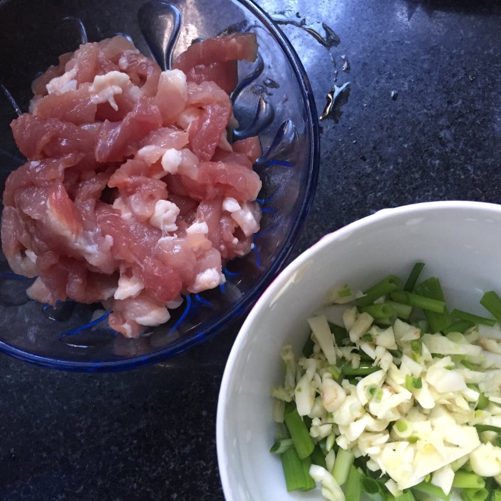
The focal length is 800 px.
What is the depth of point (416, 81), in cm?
41.6
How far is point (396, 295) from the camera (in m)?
0.350
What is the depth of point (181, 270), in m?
0.362
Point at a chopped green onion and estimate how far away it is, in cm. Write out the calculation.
Location: (298, 431)
Endpoints: (288, 403), (307, 456)
Apparent size = √((307 − 288)² + (456 − 403)²) = 56 px
Actual size ≈ 2.4 cm
Distance = focal length × actual size / apparent size = 800 × 2.4 / 56 = 34.3 cm
